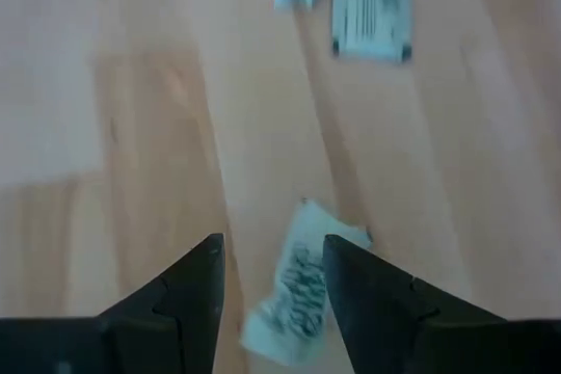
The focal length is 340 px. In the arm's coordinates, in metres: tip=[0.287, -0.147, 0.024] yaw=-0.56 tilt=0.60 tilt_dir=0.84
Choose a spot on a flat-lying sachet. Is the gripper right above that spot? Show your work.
Flat-lying sachet: pixel (299, 297)
Spot straight below the gripper: (266, 252)
Gap right in the image: about 0.011 m
Gap up in the image: about -0.017 m
Image right, in the arm's axes = (cos(yaw), sin(yaw)) = (cos(-0.56), sin(-0.56)) = (0.847, -0.531)
Image up, in the arm's axes = (-sin(yaw), cos(yaw)) = (0.531, 0.847)
Move = gap right * image right + gap up * image up = 0.011 * (0.847, -0.531) + (-0.017) * (0.531, 0.847) = (0.000, -0.020) m
New position = tip + move = (0.287, -0.147) + (0.000, -0.020) = (0.287, -0.167) m
Distance to move = sqrt(0.000^2 + (-0.020)^2) = 0.02000 m
Lined up (within 0.02 m)? 0.02000 >= 0.02, so no
